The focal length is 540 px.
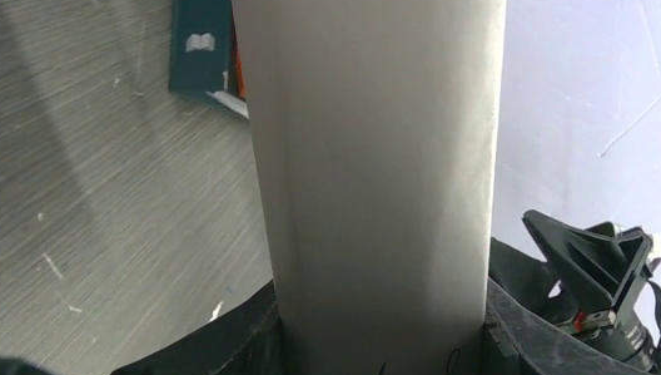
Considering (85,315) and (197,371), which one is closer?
(197,371)

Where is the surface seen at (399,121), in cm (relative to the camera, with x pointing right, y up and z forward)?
(1.1, 1.0, 8.1)

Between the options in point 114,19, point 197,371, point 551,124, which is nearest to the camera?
point 197,371

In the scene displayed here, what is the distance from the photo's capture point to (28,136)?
26.0 cm

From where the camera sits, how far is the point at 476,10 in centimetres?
7.7

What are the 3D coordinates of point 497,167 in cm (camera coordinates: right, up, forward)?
(19.8, 2.4, 62.2)

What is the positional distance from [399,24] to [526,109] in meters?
0.548

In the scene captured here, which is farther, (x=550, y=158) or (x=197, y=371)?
(x=550, y=158)

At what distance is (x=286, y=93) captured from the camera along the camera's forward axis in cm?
8.1

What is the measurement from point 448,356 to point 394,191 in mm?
34

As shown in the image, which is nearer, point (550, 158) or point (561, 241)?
point (561, 241)

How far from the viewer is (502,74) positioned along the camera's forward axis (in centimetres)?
56.9

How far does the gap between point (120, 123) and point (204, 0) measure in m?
0.098

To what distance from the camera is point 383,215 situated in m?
0.086

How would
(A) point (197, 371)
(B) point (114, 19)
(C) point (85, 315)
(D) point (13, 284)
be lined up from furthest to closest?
(B) point (114, 19)
(C) point (85, 315)
(D) point (13, 284)
(A) point (197, 371)

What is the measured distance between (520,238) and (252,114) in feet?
2.059

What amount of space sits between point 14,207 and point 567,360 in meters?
0.249

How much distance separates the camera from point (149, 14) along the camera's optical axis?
338 mm

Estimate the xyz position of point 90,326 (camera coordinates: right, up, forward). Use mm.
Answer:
(-123, -72, 292)

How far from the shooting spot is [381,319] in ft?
0.303

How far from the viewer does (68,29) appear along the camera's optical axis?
0.281 meters

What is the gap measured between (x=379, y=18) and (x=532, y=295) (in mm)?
366

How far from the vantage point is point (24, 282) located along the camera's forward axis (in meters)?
0.257
